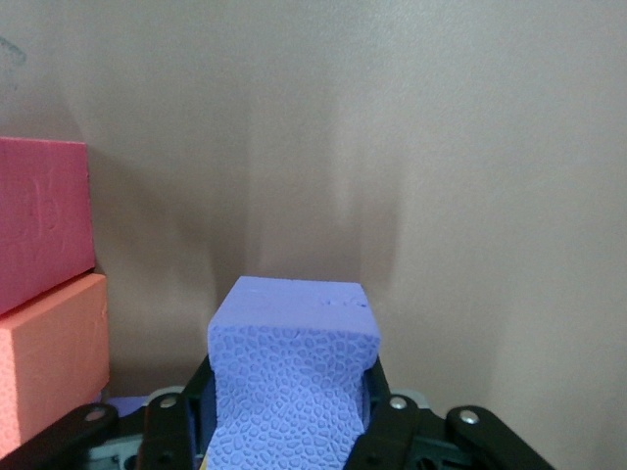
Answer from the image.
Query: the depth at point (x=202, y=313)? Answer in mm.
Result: 189 mm
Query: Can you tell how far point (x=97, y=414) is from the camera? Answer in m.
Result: 0.107 m
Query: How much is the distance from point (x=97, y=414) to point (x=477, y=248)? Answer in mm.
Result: 166 mm
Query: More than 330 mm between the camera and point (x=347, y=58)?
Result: no
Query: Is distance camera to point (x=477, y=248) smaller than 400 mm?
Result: yes
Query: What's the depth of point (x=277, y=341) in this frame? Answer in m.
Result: 0.134 m
